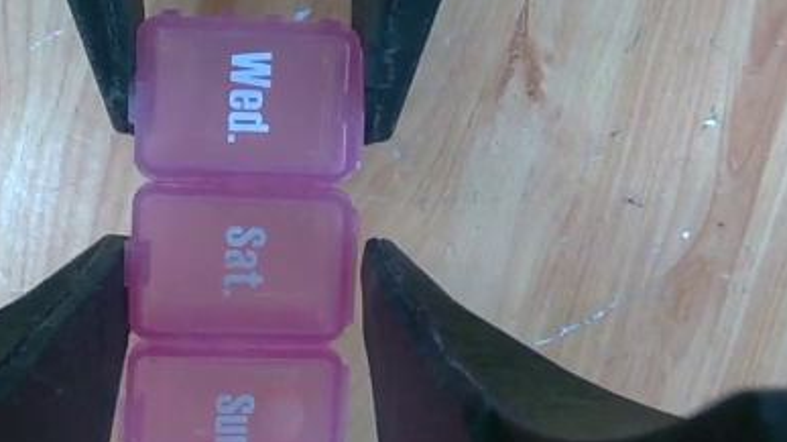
Input: What's the real length of the pink pill box at (234, 94), longest dimension?
Output: Approximately 3.9 cm
Input: In this image, is the pink pill box at (234, 94) narrower than 4 cm? Write 1 for yes and 0 for no.
Output: 1
